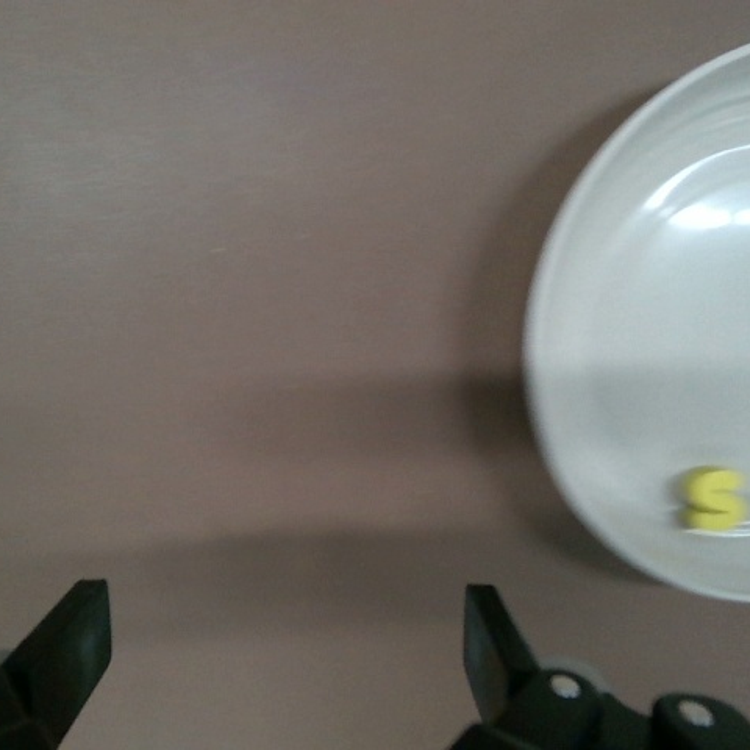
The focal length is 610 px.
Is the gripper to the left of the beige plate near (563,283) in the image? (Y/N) Y
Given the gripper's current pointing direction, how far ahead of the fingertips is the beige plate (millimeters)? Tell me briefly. Still 56 mm.
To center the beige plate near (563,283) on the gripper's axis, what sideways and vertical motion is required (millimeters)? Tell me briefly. Move 92 mm right and 87 mm up.
